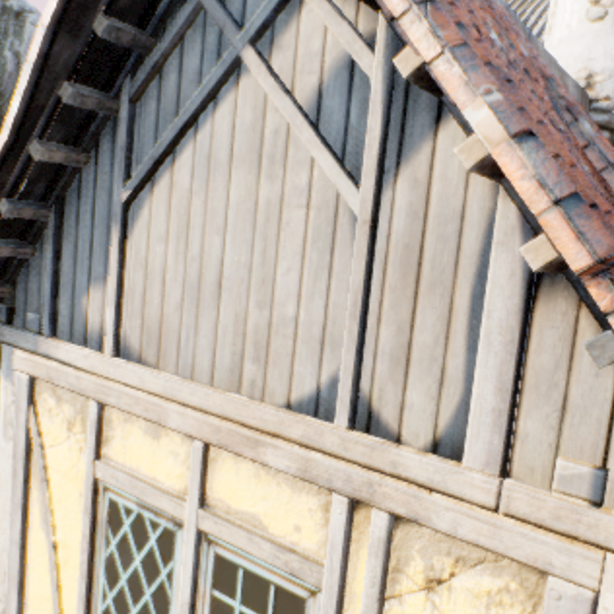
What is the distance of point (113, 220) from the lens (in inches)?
138

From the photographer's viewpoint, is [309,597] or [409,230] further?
[309,597]

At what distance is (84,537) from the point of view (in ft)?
12.1

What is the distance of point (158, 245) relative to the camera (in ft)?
10.9

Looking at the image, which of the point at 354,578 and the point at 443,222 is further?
the point at 354,578

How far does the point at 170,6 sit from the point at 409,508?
2.63 metres

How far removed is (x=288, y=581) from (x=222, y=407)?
0.84 meters

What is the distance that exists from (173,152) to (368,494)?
1946mm

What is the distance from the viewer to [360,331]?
8.20 ft

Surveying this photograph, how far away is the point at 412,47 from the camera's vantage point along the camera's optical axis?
6.67 feet

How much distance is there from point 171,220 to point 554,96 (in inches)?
101

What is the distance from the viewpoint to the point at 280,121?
2786 mm

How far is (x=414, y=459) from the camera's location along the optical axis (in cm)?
233

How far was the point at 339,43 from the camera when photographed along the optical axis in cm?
258

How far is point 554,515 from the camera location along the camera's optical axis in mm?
1996

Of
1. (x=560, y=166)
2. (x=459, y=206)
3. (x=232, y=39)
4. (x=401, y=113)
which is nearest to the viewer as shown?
(x=560, y=166)

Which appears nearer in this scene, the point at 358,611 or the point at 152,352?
the point at 358,611

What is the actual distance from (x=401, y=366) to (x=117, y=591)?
7.52ft

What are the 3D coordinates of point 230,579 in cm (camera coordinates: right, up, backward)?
(-36, -132, -300)

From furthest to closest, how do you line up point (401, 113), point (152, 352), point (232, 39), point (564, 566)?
point (152, 352), point (232, 39), point (401, 113), point (564, 566)

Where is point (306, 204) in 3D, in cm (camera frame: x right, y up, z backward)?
(0, 44, -270)

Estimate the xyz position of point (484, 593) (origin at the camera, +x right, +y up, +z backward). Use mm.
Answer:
(648, -1040, -2180)

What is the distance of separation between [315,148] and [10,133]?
1767mm
